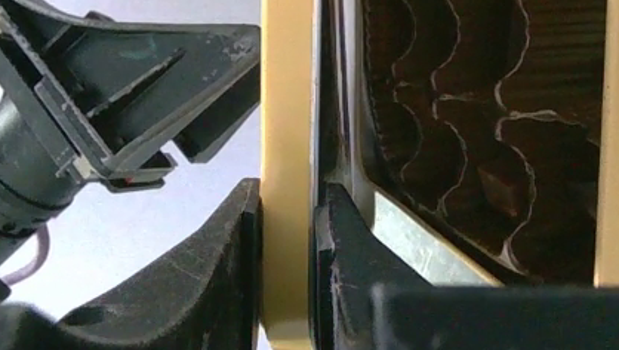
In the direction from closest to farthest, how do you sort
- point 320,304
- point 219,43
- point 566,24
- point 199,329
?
point 199,329 < point 320,304 < point 566,24 < point 219,43

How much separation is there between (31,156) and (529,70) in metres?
0.217

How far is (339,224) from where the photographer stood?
10.9cm

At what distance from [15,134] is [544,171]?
0.222 m

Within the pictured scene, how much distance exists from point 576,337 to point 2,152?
0.975 feet

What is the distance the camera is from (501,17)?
0.665 feet

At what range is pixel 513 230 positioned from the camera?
202mm

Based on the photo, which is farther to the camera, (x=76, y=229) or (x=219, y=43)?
(x=76, y=229)

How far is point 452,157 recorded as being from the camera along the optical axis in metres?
0.245

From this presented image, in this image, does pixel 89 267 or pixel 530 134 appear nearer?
pixel 530 134

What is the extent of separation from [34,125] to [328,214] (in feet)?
0.648

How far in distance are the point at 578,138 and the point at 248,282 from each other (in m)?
0.122

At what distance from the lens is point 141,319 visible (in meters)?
0.071

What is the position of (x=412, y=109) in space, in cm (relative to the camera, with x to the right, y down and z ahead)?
(4.2, -2.7, 26.2)

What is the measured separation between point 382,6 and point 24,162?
0.174 metres

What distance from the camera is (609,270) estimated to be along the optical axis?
5.49 inches

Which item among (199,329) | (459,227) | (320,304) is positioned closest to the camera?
(199,329)

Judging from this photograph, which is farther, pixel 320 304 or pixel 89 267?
pixel 89 267

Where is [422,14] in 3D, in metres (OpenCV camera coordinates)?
(0.044, -0.063, 0.246)

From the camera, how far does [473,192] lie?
22.4 cm

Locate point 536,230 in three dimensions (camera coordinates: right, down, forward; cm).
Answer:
(6.7, 1.6, 19.1)

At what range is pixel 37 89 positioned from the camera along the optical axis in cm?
26.5

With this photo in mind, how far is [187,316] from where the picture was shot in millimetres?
70
